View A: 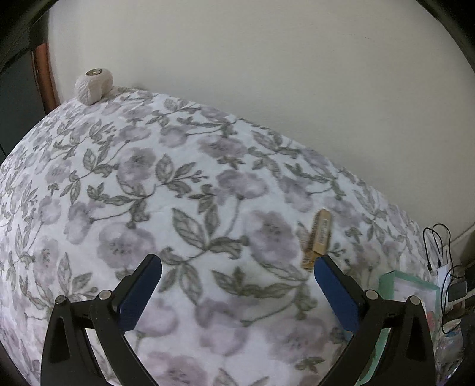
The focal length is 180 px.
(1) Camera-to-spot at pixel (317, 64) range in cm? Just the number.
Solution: 22.1
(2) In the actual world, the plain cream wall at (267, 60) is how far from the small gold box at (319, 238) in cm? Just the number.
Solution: 30.9
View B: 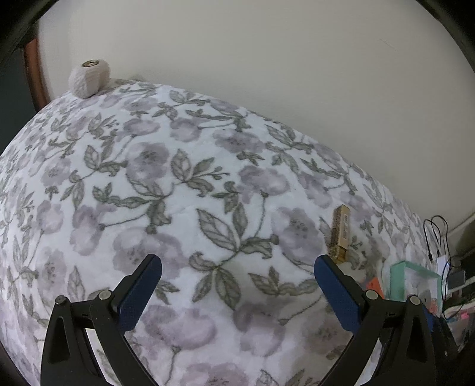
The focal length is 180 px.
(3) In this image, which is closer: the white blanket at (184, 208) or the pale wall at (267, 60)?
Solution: white blanket
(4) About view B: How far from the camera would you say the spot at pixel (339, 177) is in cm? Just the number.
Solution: 26.8
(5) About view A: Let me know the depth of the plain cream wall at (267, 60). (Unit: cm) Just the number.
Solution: 25.2
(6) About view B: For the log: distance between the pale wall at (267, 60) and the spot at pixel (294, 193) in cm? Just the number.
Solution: 25.1
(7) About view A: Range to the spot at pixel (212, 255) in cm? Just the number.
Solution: 18.1
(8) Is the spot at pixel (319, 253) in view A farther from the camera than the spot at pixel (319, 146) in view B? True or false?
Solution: false
